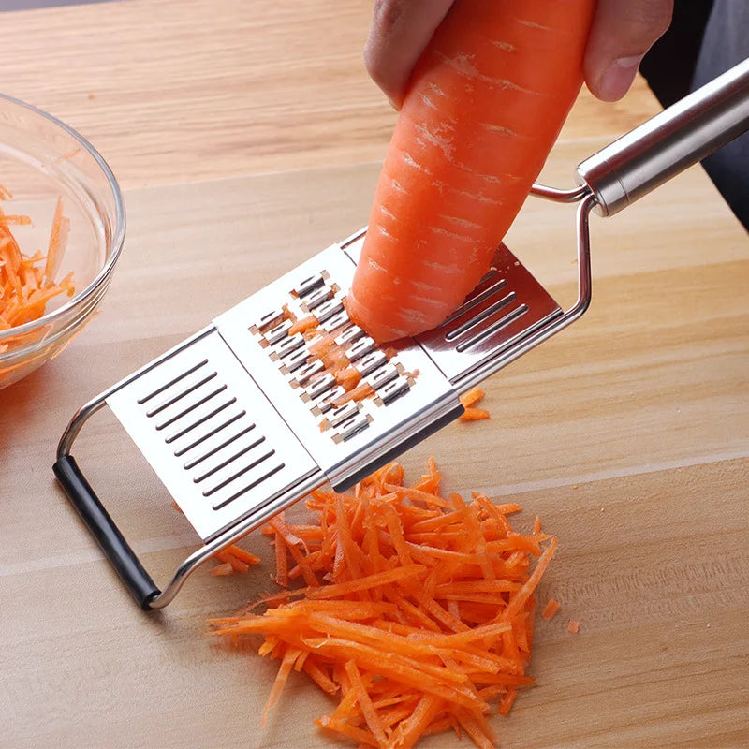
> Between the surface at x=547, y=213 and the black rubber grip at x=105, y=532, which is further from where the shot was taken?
The surface at x=547, y=213
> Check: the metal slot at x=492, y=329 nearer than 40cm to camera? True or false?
False
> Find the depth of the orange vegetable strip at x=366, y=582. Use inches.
23.9in
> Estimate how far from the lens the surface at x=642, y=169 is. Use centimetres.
58.5cm
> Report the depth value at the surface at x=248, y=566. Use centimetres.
62.8cm
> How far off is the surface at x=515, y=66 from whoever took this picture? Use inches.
21.4in
